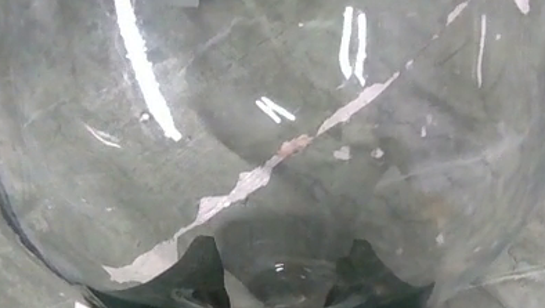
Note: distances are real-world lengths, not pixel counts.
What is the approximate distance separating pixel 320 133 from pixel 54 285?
3.36 inches

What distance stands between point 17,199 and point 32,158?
0.012m

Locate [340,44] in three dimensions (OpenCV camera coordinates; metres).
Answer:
(0.016, -0.025, 0.140)

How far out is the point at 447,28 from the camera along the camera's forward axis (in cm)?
13.7

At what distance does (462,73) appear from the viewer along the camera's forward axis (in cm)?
13.9

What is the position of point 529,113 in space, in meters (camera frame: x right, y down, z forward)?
(0.061, -0.010, 0.141)

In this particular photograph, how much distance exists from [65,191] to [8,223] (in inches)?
0.84

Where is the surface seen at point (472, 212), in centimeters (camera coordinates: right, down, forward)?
(4.9, 1.4, 14.4)

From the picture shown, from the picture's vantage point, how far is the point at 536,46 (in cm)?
13.7

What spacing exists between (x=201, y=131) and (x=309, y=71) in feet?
0.099

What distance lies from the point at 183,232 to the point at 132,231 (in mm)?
15

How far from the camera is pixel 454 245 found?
14.5 cm

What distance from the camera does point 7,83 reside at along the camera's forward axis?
162mm

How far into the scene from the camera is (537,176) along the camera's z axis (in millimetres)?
139

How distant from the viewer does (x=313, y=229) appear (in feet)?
0.479

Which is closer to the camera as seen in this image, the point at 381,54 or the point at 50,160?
the point at 381,54

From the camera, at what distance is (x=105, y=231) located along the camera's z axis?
0.159 m

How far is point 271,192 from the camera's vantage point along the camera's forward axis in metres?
0.146
